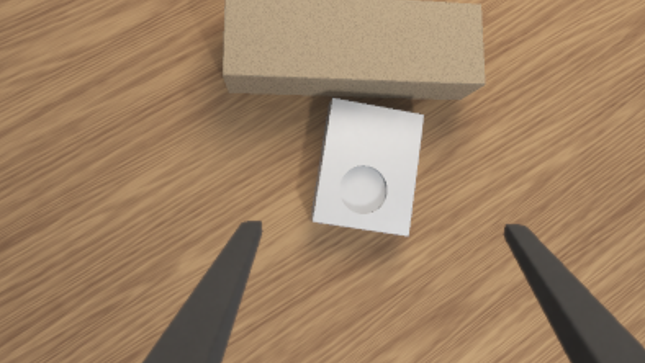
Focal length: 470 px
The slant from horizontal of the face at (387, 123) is 0°.
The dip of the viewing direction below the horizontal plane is 83°.
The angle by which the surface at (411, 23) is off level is 0°.
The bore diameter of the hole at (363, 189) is 0.04m.
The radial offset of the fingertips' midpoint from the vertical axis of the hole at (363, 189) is 0.06m.
